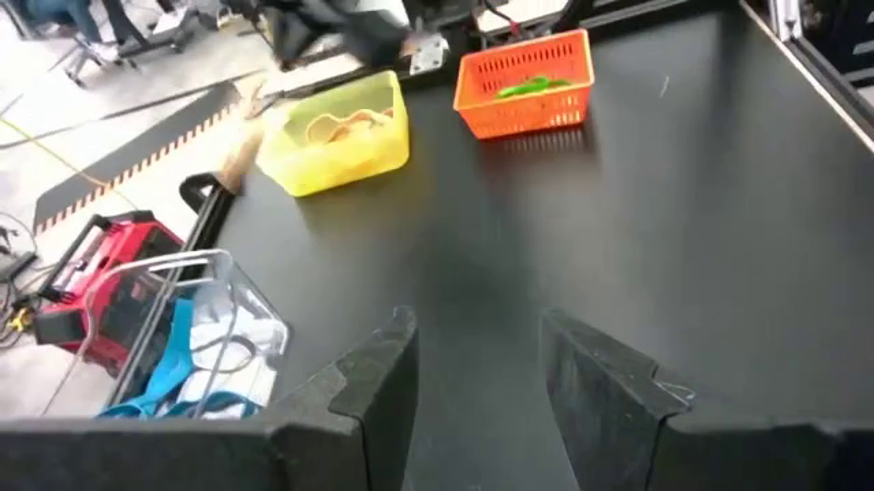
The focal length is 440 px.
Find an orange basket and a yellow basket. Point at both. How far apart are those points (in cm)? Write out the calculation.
Orange basket: pixel (553, 56), depth ≈ 54.7 cm
Yellow basket: pixel (310, 162), depth ≈ 54.4 cm
Gap across the image ≈ 32.9 cm
Depth gap = 54.7 − 54.4 = 0.3 cm
Distance = √(gap across the image² + depth gap²) = √(32.9² + 0.3²) = 32.9 cm
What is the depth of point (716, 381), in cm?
30.6
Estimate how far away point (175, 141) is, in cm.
294.3
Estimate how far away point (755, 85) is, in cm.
46.4
